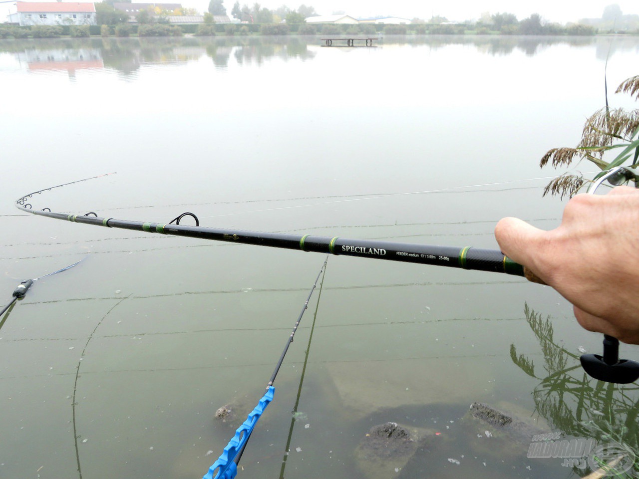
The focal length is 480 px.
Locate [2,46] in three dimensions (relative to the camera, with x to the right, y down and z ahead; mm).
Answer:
(-35724, -21727, 53781)

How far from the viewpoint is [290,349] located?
4656 mm

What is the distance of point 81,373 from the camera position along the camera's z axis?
14.5 ft

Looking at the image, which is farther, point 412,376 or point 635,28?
point 635,28

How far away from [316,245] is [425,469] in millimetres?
2285

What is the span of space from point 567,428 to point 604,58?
3797cm

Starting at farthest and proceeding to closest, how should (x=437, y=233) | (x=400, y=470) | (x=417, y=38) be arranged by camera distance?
(x=417, y=38) → (x=437, y=233) → (x=400, y=470)

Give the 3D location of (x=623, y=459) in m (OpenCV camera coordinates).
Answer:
(1.86, 1.35, 2.93)

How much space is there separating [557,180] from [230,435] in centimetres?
420

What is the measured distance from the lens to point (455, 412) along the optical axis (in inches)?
149

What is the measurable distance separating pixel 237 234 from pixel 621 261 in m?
1.73

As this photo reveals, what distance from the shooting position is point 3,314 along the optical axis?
17.7ft

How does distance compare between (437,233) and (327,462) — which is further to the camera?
(437,233)

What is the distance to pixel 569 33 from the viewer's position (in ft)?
227

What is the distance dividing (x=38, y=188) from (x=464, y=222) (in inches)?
333

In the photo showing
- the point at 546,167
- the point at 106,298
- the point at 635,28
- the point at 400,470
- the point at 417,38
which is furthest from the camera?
the point at 417,38

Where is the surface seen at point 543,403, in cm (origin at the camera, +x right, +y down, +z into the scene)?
(183, 134, 390)

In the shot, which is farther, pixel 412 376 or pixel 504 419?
pixel 412 376

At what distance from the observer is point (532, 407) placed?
3863 millimetres

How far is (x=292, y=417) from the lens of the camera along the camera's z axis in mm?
3803

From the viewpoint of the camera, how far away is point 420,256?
1406 millimetres

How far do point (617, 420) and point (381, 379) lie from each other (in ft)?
5.97

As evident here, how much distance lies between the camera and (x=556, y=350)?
457 centimetres
